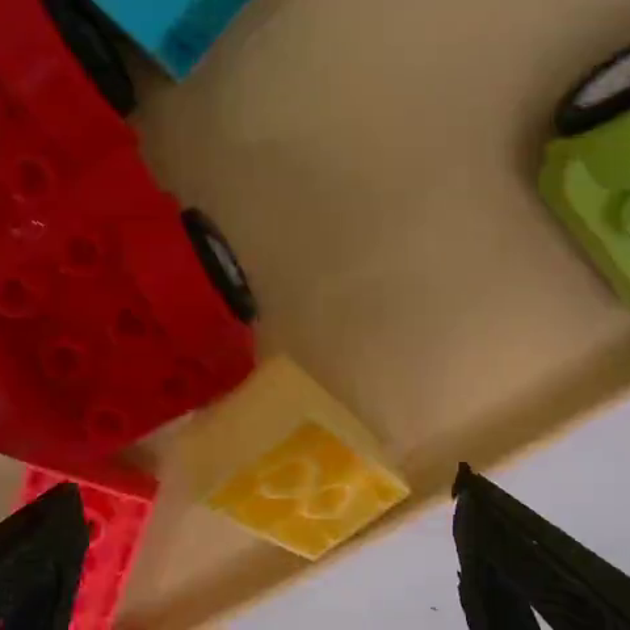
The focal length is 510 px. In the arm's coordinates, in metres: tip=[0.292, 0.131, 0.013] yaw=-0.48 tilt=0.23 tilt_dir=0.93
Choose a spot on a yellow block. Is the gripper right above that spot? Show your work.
Yellow block: at (295, 481)
Where the gripper would land: (268, 469)
Error right in the picture ~ 0.006 m
Error up in the picture ~ -0.005 m
Picture right, in the arm's axes = (cos(yaw), sin(yaw)) = (cos(-0.48), sin(-0.48)) = (0.887, -0.462)
Picture up, in the arm's axes = (-sin(yaw), cos(yaw)) = (0.462, 0.887)
Move = error right * picture right + error up * picture up = 0.006 * (0.887, -0.462) + (-0.005) * (0.462, 0.887) = (0.003, -0.007) m
New position = tip + move = (0.292, 0.131) + (0.003, -0.007) = (0.295, 0.124) m
Length of the move = sqrt(0.003**2 + (-0.007)**2) = 0.008 m
Lined up (within 0.02 m)? 0.008 < 0.02, so yes
